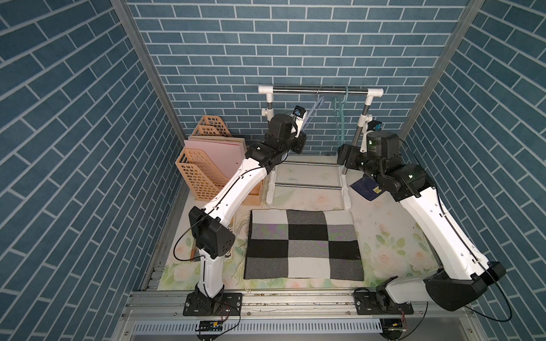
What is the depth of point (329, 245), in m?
0.870
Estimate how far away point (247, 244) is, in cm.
86.4
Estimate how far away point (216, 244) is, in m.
0.484
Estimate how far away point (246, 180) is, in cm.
52.8
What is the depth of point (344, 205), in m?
0.979
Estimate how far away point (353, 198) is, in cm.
102.9
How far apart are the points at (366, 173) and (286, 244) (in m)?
0.477
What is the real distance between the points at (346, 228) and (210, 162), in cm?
67.2
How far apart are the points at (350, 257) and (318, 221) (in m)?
0.191
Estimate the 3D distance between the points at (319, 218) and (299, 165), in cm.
33.0
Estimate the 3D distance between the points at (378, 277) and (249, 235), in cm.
54.2
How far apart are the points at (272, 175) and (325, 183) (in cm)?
28.0
